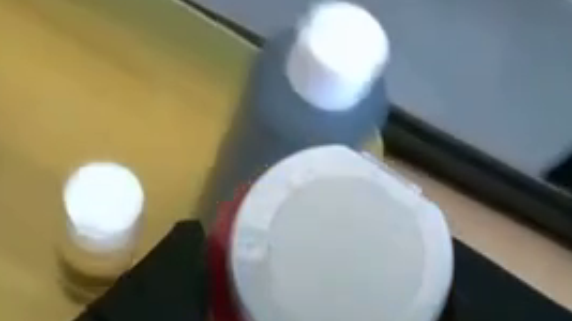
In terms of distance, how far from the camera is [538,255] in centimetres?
39.3

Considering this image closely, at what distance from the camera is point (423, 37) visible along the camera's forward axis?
1578 millimetres

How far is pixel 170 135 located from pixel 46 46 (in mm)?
84

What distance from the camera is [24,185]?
334mm

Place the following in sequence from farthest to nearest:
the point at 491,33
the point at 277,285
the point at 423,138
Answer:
the point at 491,33
the point at 423,138
the point at 277,285

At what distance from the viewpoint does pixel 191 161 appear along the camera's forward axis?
363mm

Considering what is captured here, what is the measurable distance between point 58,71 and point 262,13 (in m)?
1.160

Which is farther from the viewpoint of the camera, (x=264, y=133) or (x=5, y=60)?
(x=5, y=60)

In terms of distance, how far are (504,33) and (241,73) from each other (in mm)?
1435

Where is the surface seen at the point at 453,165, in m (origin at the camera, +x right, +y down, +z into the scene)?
(0.091, 0.003, 0.387)

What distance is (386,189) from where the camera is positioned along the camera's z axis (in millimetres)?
85

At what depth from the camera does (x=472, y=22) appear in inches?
64.63

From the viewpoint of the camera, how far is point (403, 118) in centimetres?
38.9

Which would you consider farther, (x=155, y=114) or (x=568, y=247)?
(x=568, y=247)

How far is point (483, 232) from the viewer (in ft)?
1.284

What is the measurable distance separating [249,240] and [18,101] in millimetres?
303

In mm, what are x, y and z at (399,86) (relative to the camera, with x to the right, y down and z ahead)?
(241, -159, 1502)

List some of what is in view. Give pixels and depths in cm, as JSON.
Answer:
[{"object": "translucent yellow tray", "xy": [5, 219], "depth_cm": 32.4}, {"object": "grey bottle", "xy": [303, 108], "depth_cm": 22.4}, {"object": "small yellow bottle", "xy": [101, 232], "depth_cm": 23.3}]
